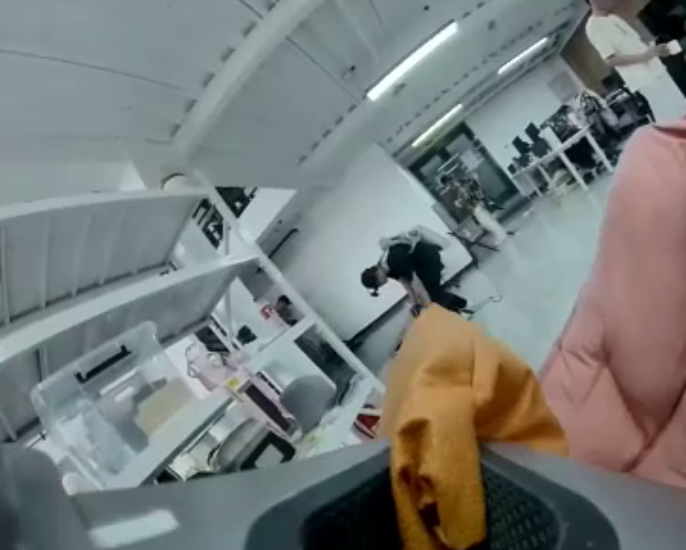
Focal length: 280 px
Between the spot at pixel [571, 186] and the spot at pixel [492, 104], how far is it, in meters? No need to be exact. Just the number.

2.16

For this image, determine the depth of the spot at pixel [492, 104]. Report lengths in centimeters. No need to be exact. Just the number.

430

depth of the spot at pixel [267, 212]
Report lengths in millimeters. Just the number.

4470

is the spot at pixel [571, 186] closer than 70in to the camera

no

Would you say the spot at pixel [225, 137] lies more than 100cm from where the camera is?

yes

